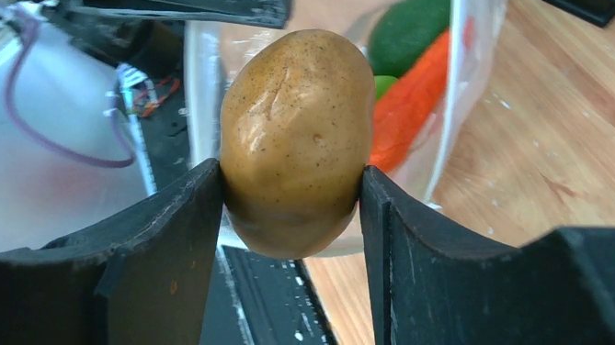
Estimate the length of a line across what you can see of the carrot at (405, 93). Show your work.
True size ≈ 3.3 cm
Endpoints: (391, 85), (433, 110)
Size in the image = √((433 - 391)² + (110 - 85)²) = 49 px
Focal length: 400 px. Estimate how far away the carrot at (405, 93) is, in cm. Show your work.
Depth = focal length · true size / size in the image = 400 · 3.3 / 49 = 26.9 cm
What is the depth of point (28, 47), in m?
0.656
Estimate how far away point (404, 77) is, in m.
0.277
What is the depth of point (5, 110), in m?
0.621
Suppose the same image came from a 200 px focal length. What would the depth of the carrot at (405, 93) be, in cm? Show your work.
Depth = focal length · true size / size in the image = 200 · 3.3 / 49 = 13.5 cm
